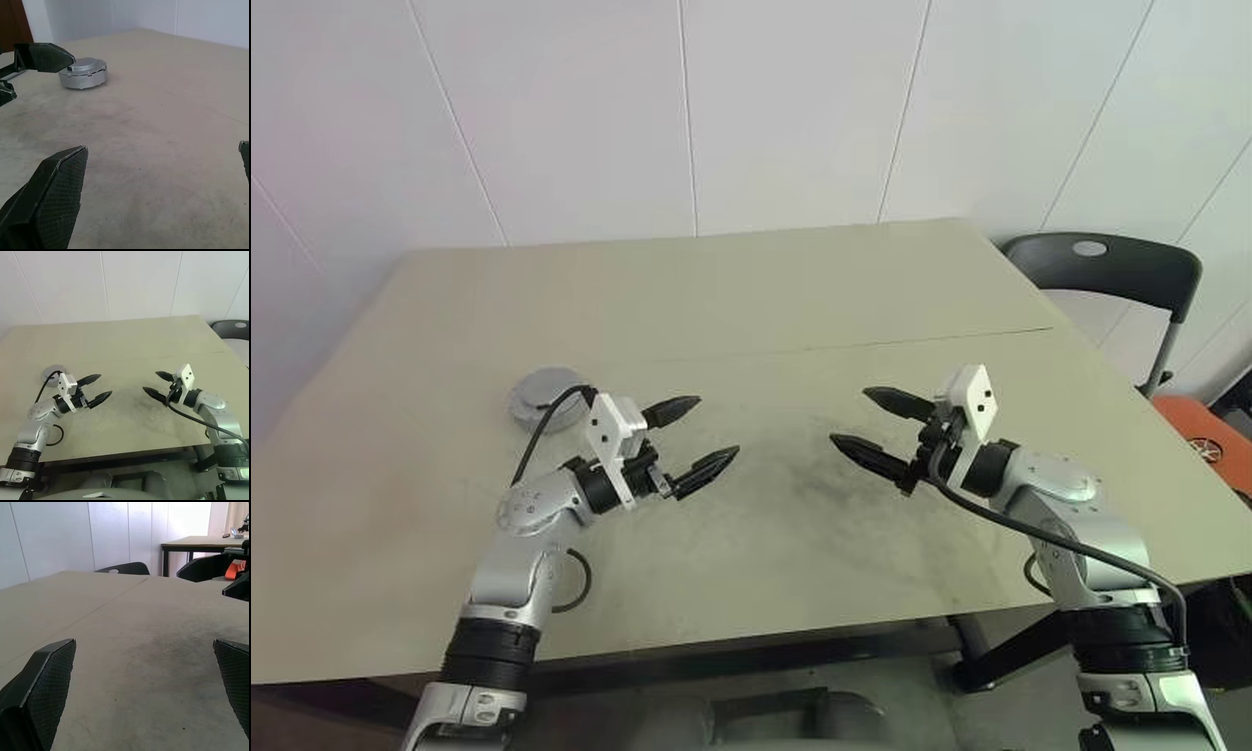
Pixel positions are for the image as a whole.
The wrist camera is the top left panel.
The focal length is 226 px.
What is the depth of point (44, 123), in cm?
28.8
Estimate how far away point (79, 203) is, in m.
0.090
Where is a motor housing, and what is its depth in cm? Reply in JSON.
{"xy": [84, 73], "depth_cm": 35.9}
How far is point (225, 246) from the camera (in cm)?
15.2
